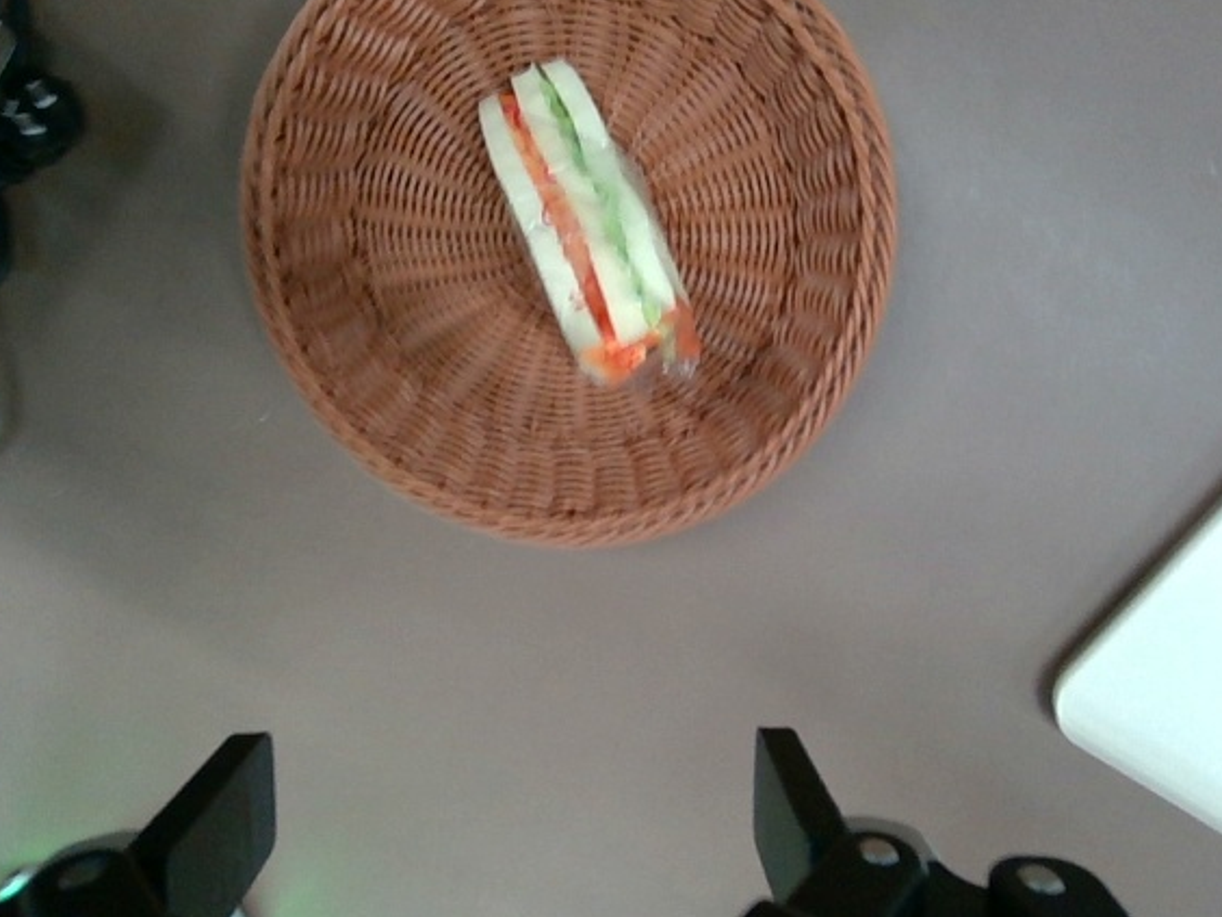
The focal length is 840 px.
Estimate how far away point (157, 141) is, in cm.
42.9
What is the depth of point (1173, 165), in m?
0.418
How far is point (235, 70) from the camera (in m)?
0.418
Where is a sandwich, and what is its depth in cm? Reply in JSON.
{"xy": [583, 250], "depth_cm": 35.1}
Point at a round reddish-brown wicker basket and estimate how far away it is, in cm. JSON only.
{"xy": [367, 337], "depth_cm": 41.9}
